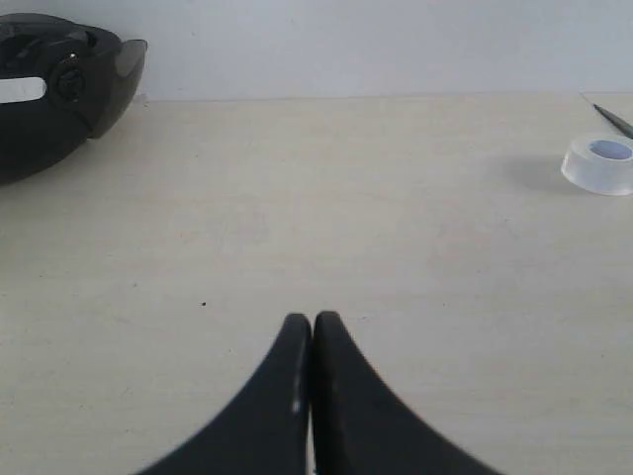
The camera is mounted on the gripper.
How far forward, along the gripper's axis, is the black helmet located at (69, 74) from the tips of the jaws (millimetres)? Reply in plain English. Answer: To be level with the black helmet located at (69, 74), the gripper must still advance 362 millimetres.
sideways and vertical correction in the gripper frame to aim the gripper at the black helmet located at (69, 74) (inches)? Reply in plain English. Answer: To line the gripper up with the black helmet located at (69, 74) in its own frame, it should move 8.5 inches to the left and 1.5 inches up.
